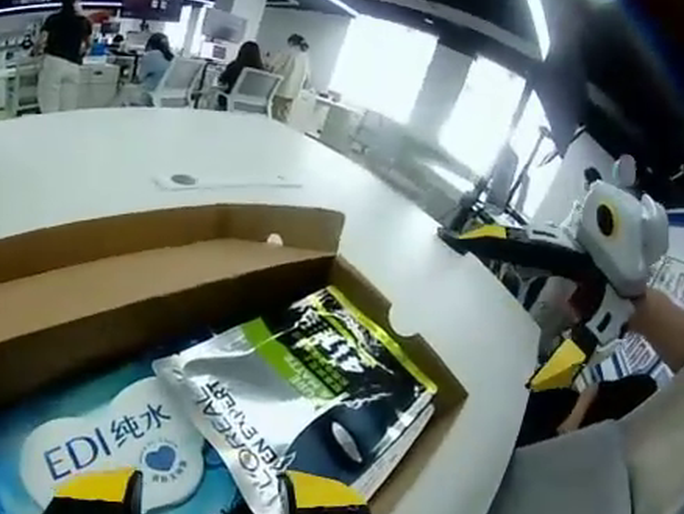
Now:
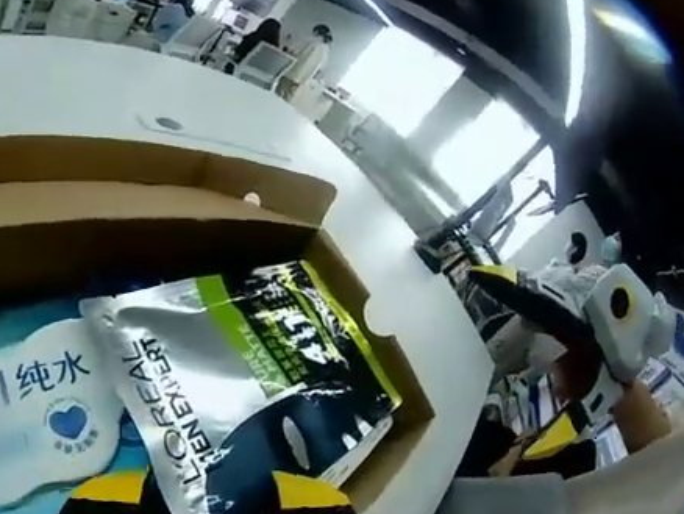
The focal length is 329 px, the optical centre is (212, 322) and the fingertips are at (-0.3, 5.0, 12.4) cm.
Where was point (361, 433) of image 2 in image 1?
[403, 424]
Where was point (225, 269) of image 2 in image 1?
[264, 311]
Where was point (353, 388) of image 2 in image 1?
[390, 387]
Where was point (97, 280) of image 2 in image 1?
[161, 341]
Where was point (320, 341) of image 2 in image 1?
[356, 353]
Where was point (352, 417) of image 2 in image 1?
[393, 412]
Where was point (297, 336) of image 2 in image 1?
[335, 354]
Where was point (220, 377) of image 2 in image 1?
[276, 401]
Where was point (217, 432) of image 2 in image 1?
[280, 444]
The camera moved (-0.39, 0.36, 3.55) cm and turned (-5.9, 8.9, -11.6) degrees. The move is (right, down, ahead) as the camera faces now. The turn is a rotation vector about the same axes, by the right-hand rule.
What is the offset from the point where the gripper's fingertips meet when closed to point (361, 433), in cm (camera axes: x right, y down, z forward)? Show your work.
Match in image 1: (403, 424)
Lens distortion: too large to triangulate
Depth: about 15.8 cm
Right of the camera: about 8.0 cm
Down from the camera: about 6.0 cm
From the fingertips = (right, down, depth) - fingertips = (8.0, 6.0, 15.8) - (-0.3, 5.0, 12.4) = (8.3, 1.0, 3.4) cm
Between the fingers? no
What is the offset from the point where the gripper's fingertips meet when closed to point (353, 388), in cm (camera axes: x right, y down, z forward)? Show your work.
Match in image 1: (390, 387)
Lens distortion: too large to triangulate
Depth: about 17.4 cm
Right of the camera: about 8.1 cm
Down from the camera: about 3.7 cm
From the fingertips = (right, down, depth) - fingertips = (8.1, 3.7, 17.4) - (-0.3, 5.0, 12.4) = (8.4, -1.3, 5.0) cm
Between the fingers? no
